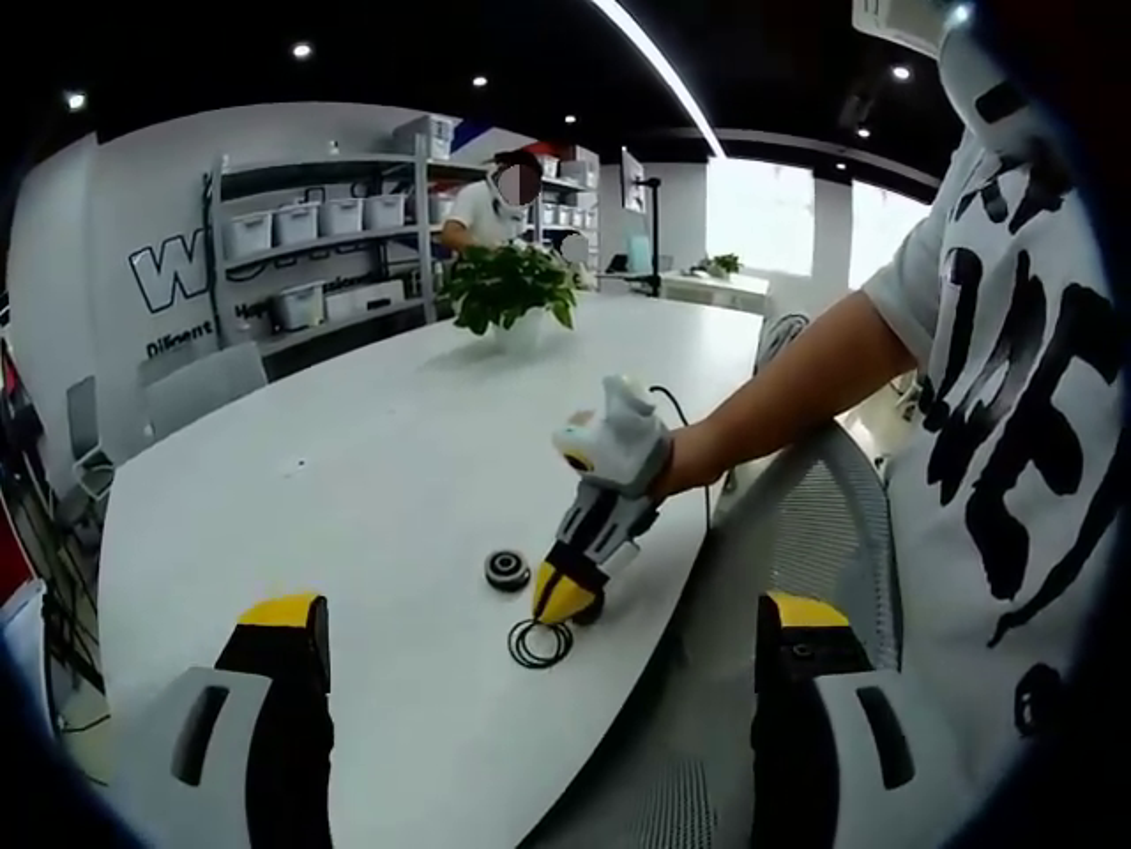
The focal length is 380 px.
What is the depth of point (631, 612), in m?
0.313
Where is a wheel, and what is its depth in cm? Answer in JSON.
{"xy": [508, 568], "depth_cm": 33.9}
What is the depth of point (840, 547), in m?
0.202
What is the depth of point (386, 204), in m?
1.919
